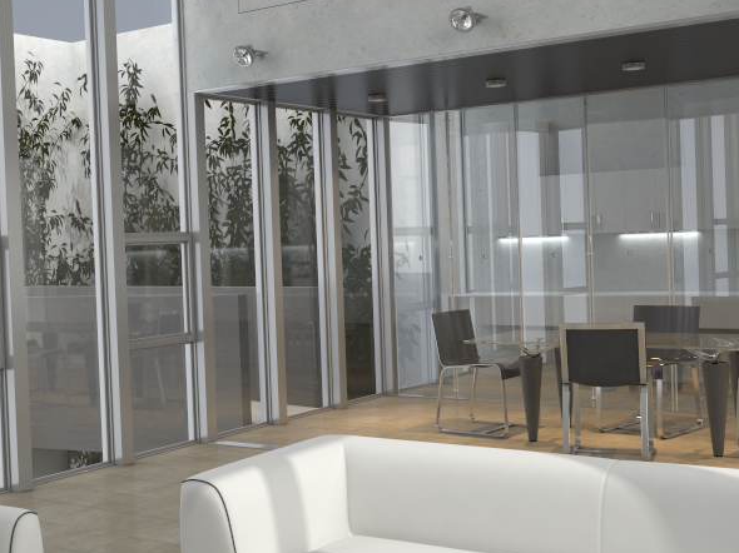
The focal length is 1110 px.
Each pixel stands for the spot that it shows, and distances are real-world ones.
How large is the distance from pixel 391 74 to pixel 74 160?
2.32 m

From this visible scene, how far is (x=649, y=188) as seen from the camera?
9.38m

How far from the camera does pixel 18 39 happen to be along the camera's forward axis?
7077mm

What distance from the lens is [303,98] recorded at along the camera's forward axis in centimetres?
906

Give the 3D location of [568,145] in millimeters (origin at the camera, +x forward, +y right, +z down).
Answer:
(9701, 1705, -1130)

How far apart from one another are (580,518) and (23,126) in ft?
15.6

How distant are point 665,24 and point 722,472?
3464 mm

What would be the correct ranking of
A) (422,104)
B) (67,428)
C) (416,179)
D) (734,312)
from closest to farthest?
1. (67,428)
2. (734,312)
3. (422,104)
4. (416,179)

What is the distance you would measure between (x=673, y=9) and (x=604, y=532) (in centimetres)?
365

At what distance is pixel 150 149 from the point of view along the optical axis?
26.6 feet

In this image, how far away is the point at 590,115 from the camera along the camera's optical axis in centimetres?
957

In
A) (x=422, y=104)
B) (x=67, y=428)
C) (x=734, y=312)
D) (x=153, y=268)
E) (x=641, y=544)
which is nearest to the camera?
(x=641, y=544)

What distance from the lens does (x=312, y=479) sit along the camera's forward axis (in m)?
4.23

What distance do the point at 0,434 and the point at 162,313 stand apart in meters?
1.67

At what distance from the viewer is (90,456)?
7.58 m

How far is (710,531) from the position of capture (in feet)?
11.9

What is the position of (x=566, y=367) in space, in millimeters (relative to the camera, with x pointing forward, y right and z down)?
(7442, 1298, 599)

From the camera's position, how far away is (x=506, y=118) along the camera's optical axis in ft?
32.9

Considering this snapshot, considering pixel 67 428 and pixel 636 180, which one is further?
pixel 636 180

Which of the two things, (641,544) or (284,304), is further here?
(284,304)

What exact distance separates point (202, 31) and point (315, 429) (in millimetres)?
3258

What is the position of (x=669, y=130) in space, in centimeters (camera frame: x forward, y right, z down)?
(928, 245, -120)

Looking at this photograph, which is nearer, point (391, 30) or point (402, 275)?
point (391, 30)
